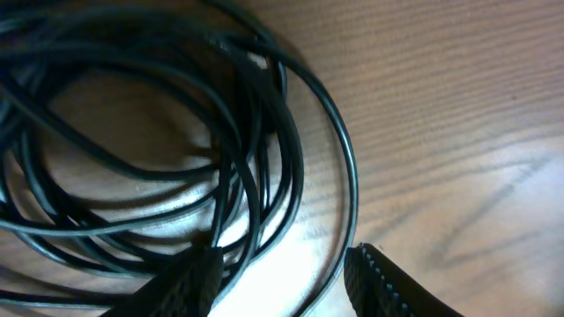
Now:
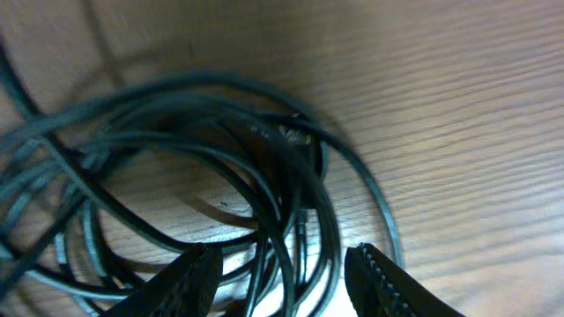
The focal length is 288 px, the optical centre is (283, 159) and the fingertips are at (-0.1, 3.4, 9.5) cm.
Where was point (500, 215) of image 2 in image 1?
[438, 139]
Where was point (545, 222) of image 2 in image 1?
[474, 145]
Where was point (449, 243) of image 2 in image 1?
[397, 166]
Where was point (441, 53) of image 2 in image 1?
out of view
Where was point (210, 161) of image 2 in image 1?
[167, 87]
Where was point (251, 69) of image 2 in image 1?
out of view
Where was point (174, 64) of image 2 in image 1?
out of view
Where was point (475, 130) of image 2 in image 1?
[421, 60]
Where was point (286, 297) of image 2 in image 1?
[251, 223]
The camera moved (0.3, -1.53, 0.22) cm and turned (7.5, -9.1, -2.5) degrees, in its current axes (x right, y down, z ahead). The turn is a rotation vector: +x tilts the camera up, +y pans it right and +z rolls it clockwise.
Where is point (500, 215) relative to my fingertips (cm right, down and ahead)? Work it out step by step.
Same point in image 1: (438, 139)
Lens distortion: small
Corrected for the turn = (438, 139) rotated by (-7.5, 9.1, 2.5) degrees = (503, 185)
Shift in y = 185 - 215 = -30 px
Pixels from centre = 185 - 159 = 26 px
Depth = (focal length * move down - pixels from centre * move ahead) / shift = (288 * (-1.53) - 26 * 0.22) / (-30) = (-440.64 - 5.72) / (-30) = -446.36 / (-30) = 14.9 cm
Right of the camera ~ 11.4 cm
Down from the camera ~ 3.0 cm
From the fingertips = (right, down, depth) - fingertips = (11.4, 3.0, 14.9) - (-0.1, 3.4, 9.5) = (11.5, -0.4, 5.4) cm
If I closed now, would that point be between the fingertips? no
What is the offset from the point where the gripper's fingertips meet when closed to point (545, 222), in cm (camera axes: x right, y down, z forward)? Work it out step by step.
Same point in image 1: (474, 145)
Lens distortion: small
Corrected for the turn = (474, 145) rotated by (-7.5, 9.1, 2.5) degrees = (549, 194)
Shift in y = 194 - 222 = -28 px
Pixels from centre = 194 - 159 = 35 px
Depth = (focal length * move down - pixels from centre * move ahead) / shift = (288 * (-1.53) - 35 * 0.22) / (-28) = (-440.64 - 7.7) / (-28) = -448.34 / (-28) = 16.0 cm
Right of the camera ~ 14.8 cm
Down from the camera ~ 3.6 cm
From the fingertips = (right, down, depth) - fingertips = (14.8, 3.6, 16.0) - (-0.1, 3.4, 9.5) = (14.9, 0.2, 6.5) cm
If I closed now, would that point be between the fingertips? no
